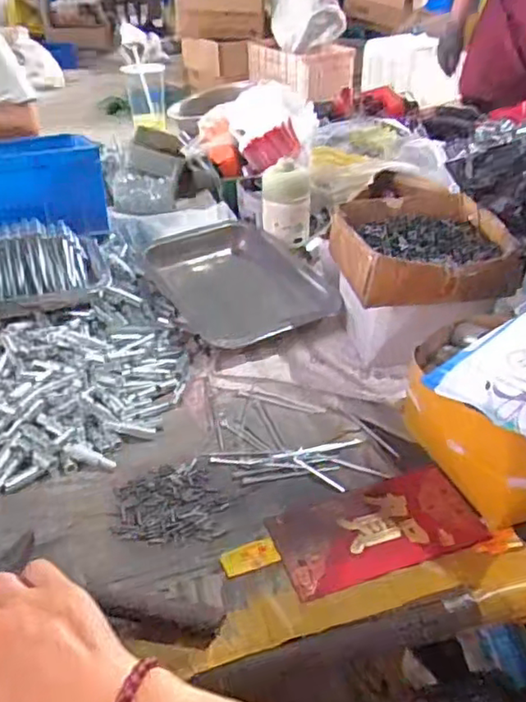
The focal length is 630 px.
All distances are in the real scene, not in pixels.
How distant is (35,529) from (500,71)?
169.7cm

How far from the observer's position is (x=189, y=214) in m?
0.999

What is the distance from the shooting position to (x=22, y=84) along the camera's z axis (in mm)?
1456

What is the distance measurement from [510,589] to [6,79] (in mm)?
1468

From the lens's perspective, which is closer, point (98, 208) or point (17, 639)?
point (17, 639)

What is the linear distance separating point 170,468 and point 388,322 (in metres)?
0.284

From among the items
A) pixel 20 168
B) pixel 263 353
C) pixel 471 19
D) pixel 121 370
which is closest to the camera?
pixel 121 370

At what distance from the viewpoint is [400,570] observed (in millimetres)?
485

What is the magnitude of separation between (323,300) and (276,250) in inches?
5.15

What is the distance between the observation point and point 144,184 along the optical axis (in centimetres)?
115.2

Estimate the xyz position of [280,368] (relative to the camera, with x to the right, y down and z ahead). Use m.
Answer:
(0.019, 0.019, 0.712)

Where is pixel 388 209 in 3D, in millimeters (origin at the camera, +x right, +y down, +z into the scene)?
(149, -168, 745)

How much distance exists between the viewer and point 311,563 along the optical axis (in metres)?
0.494

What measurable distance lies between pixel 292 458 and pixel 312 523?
3.18 inches

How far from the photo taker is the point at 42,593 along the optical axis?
383 mm

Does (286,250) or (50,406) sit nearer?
(50,406)

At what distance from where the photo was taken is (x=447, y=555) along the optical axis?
1.613ft

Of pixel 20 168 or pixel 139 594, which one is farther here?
pixel 20 168

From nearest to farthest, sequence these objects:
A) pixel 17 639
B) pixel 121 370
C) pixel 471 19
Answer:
pixel 17 639
pixel 121 370
pixel 471 19

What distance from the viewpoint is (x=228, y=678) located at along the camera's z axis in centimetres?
43.1

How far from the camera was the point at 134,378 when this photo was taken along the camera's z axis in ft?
2.227

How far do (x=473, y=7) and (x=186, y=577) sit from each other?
67.43 inches

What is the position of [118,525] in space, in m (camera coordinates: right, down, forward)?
(-0.120, 0.145, 0.530)
